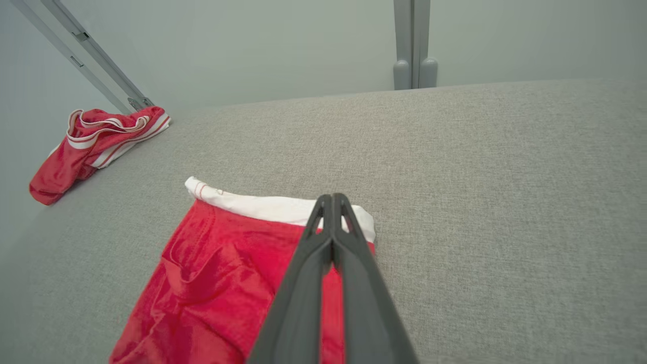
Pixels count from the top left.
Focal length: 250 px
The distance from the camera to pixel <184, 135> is 16.3in.
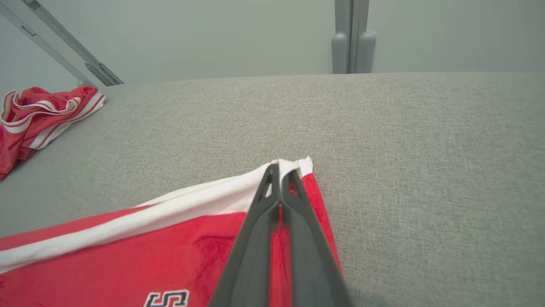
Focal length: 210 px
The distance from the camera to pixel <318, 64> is 24.1in.
